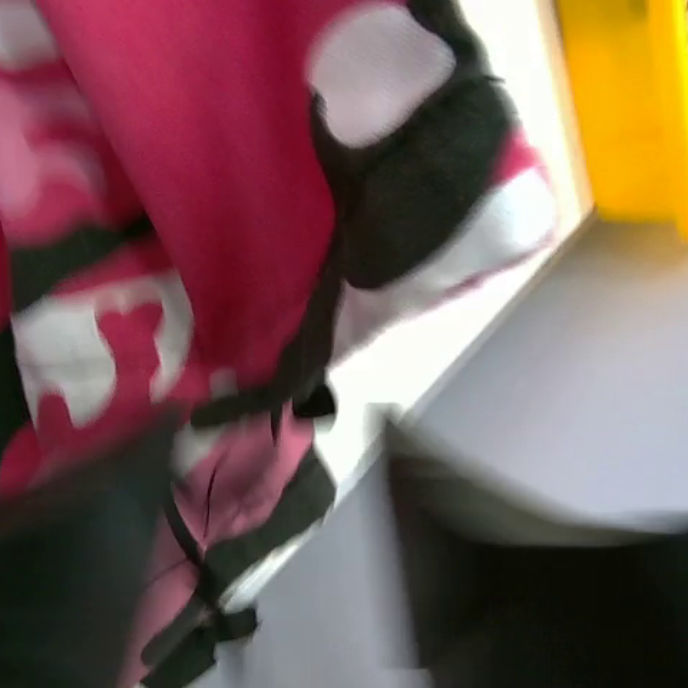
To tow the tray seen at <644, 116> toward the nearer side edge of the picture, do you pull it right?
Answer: yes
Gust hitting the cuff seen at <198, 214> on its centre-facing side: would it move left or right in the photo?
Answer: left
